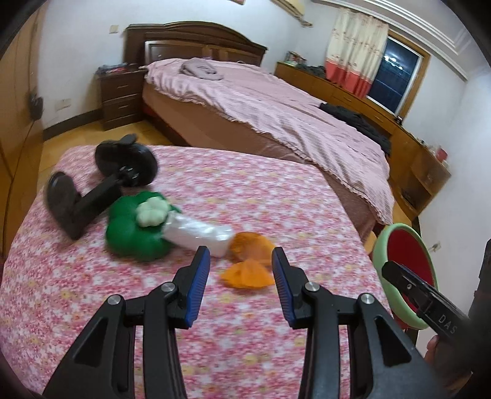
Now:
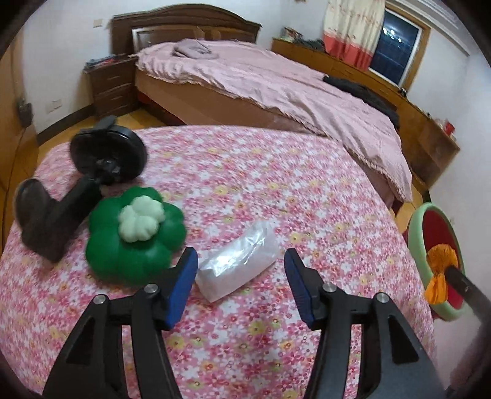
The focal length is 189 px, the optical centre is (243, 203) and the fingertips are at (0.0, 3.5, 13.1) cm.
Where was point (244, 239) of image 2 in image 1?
[224, 237]
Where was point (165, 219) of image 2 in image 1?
[171, 214]
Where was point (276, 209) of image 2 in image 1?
[251, 218]
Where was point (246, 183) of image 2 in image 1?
[230, 196]
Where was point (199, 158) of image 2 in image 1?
[196, 175]
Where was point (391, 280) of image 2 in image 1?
[348, 283]
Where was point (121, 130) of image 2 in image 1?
[140, 147]
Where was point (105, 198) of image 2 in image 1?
[123, 196]
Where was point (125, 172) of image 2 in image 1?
[140, 179]
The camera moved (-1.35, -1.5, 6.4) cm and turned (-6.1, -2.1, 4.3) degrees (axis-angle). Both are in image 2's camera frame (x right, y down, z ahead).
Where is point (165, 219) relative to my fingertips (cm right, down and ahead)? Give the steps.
Match in image 1: (171, 214)
Lens distortion: small
With the camera's turn undone = (171, 214) rotated by (6.1, 2.1, -4.3) degrees = (179, 199)
Shift in y = 199 - 219 = -20 px
Pixels from centre = 199 - 203 = -4 px
Depth = (focal length * move down - pixels from centre * move ahead) / shift = (189 * (-1.5) - (-4) * 6.4) / (-20) = (-283.5 - (-25.6)) / (-20) = -257.9 / (-20) = 12.9 cm
Right of the camera ≈ -5.6 cm
Down from the camera ≈ 1.2 cm
From the fingertips = (right, down, depth) - fingertips = (-5.6, 1.2, 12.9) - (0.0, 3.5, 13.1) = (-5.6, -2.3, -0.2) cm
Is that point where the fingertips would close? no
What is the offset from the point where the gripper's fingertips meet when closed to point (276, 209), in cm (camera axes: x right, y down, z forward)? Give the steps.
Match in image 1: (251, 218)
Lens distortion: small
With the camera's turn undone = (251, 218) rotated by (6.1, 2.1, -4.3) degrees = (258, 197)
Shift in x = 258 - 276 = -18 px
Pixels from centre = 258 - 243 = 15 px
Depth = (focal length * move right - pixels from centre * move ahead) / shift = (189 * (-1.35) - 15 * 6.4) / (-18) = (-255.15 - 96) / (-18) = -351.15 / (-18) = 19.5 cm
Right of the camera = (x - centre x) * depth / focal length = (276 - 243) * 19.5 / 189 = 3.4 cm
Down from the camera = (y - centre y) * depth / focal length = (209 - 203) * 19.5 / 189 = 0.6 cm
From the fingertips = (right, down, depth) - fingertips = (3.4, 0.6, 19.5) - (0.0, 3.5, 13.1) = (3.4, -2.9, 6.4) cm
Is that point where the fingertips would close? no
